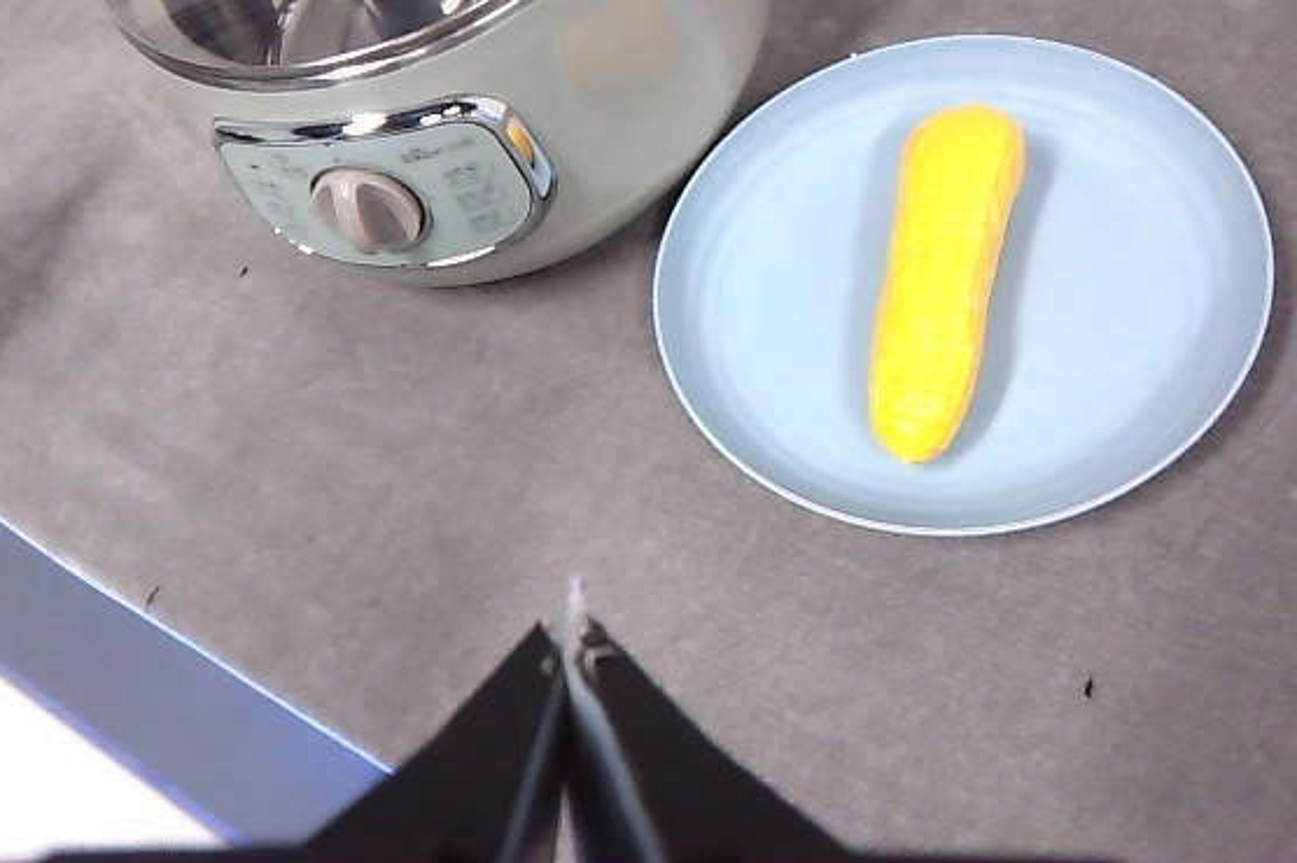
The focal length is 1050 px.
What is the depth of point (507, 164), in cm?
35.5
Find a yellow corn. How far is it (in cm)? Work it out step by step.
Location: (966, 152)
Opposite edges: (888, 270), (991, 293)
Span in pixels = sqrt((991 - 888)^2 + (293 - 270)^2) = 106 px
Actual span ≈ 3.3 cm
Distance from the camera = focal length * actual span / span in pixels = 1050 * 3.3 / 106 = 32.7 cm
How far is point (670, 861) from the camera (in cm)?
7.6
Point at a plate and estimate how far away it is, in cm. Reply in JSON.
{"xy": [1134, 276], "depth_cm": 36.1}
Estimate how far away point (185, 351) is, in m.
0.49
